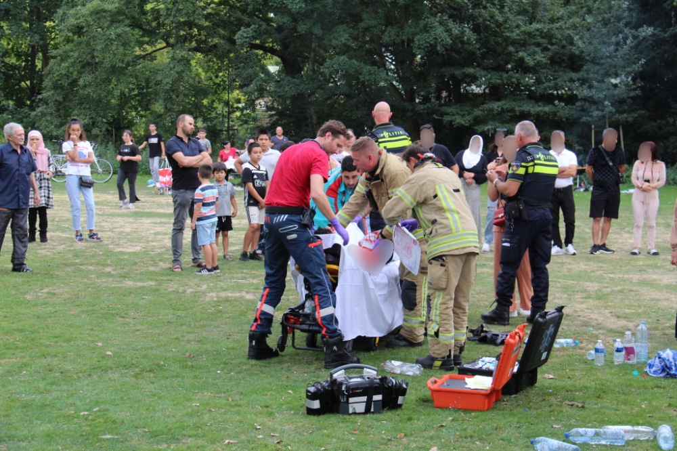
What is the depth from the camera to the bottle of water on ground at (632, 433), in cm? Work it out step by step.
Edges: (603, 428), (653, 428)
Real size parallel to the image plane ≈ 31.3 cm
Size in pixels = 653 - 603 = 50 px
Focal length ≈ 690 px
Distance = focal length × real size / size in pixels = 690 × 31.3 / 50 = 431.9 cm
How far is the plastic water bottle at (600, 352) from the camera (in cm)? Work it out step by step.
Edges: (600, 339), (599, 366)
Real size parallel to the image plane ≈ 23.0 cm
Size in pixels = √((600 - 599)² + (366 - 339)²) = 27 px
Distance = focal length × real size / size in pixels = 690 × 23.0 / 27 = 587.8 cm
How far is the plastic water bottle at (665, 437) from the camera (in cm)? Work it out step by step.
Edges: (665, 424), (665, 450)
Real size parallel to the image plane ≈ 15.6 cm
Size in pixels = 450 - 424 = 26 px
Distance = focal length × real size / size in pixels = 690 × 15.6 / 26 = 414.0 cm
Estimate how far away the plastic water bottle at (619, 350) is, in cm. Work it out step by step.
Edges: (619, 338), (619, 364)
Real size parallel to the image plane ≈ 22.8 cm
Size in pixels = 364 - 338 = 26 px
Distance = focal length × real size / size in pixels = 690 × 22.8 / 26 = 605.1 cm
